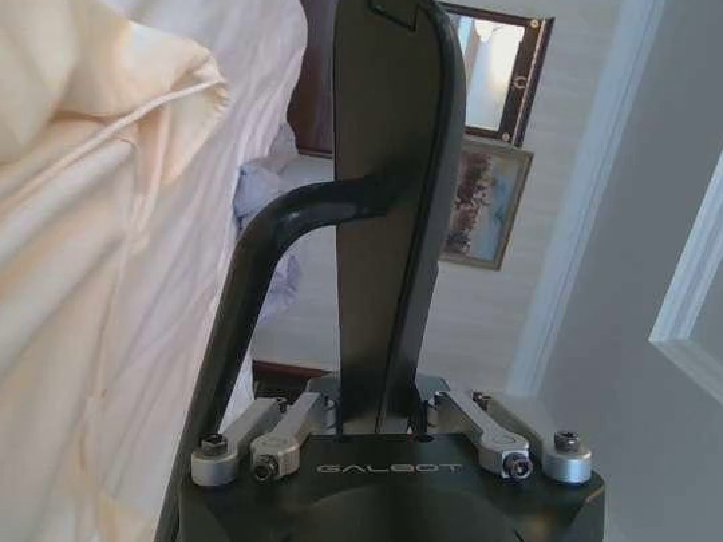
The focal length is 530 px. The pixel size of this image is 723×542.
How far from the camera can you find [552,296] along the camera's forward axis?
12.103 feet

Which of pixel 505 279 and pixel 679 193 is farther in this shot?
pixel 505 279

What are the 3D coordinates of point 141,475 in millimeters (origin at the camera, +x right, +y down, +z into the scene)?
(-222, 207, 525)

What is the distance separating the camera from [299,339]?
3.748 meters

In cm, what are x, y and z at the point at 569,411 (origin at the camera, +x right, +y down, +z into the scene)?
(133.4, 90.2, 341.6)

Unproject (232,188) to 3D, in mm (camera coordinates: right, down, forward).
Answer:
(-193, -124, 785)

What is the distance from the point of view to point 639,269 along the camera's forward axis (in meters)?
2.922

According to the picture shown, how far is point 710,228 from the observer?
251.7 centimetres

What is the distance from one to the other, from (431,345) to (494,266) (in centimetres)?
72.6

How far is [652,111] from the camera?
3.007m

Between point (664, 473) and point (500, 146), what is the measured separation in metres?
1.992

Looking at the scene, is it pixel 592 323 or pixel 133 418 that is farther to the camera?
pixel 592 323

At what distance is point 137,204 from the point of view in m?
0.306

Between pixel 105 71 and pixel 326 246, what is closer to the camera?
pixel 105 71

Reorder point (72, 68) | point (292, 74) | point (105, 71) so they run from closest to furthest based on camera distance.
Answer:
1. point (72, 68)
2. point (105, 71)
3. point (292, 74)

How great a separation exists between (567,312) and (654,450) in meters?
1.207

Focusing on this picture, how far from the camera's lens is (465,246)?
3544mm

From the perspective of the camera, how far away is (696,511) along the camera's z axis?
7.469 feet

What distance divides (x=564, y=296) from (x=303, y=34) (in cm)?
294.8

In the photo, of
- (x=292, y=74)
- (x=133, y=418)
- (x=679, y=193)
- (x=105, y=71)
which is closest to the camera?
(x=105, y=71)

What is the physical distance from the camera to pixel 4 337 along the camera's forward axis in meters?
0.185

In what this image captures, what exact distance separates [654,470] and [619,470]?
0.284 metres

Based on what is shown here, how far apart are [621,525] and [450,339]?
150.2cm
